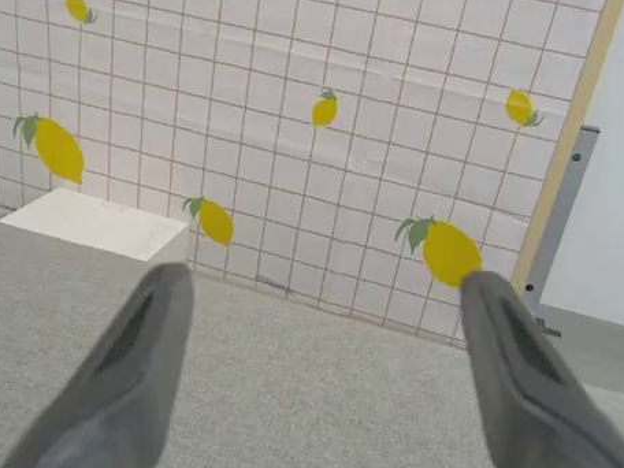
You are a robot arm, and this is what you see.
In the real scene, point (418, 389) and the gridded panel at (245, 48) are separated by 60 centimetres, point to point.
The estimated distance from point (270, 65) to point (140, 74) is 18 centimetres.
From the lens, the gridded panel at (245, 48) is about 85 centimetres away.
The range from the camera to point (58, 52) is 92 centimetres.
